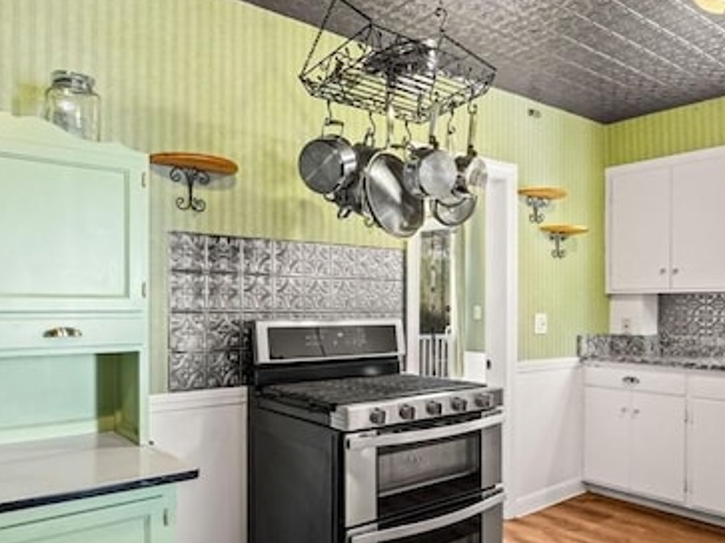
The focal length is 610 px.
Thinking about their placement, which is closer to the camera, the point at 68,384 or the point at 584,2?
the point at 68,384

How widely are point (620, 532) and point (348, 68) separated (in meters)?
2.90

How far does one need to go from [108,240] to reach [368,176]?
1.07 metres

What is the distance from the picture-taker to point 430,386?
2414 mm

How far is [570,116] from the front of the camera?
4.24 meters

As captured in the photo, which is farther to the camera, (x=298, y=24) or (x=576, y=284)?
(x=576, y=284)

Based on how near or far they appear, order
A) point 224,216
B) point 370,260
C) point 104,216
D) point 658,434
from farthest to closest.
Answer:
point 658,434 > point 370,260 > point 224,216 > point 104,216

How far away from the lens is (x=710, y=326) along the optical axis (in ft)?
13.3

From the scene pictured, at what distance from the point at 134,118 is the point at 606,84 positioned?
8.92 feet

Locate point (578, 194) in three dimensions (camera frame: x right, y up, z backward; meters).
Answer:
(1.46, 0.51, -4.28)

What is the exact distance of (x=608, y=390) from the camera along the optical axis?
3993 millimetres

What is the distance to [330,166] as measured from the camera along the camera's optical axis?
8.07ft

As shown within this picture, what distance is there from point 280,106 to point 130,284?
1.16 metres

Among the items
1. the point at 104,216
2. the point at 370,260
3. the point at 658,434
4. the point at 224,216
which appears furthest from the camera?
the point at 658,434

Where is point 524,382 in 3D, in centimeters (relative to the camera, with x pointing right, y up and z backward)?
(99, -69, -376)

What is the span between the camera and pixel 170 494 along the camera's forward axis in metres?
1.67

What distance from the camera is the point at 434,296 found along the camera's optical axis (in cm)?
548

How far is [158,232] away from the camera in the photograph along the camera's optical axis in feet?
7.57

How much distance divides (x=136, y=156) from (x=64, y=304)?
528 mm

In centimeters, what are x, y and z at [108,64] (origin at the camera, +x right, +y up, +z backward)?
(-93, 74, -224)

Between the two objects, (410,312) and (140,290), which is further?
(410,312)

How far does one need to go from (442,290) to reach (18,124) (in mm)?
4156

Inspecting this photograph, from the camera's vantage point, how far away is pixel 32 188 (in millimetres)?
1764
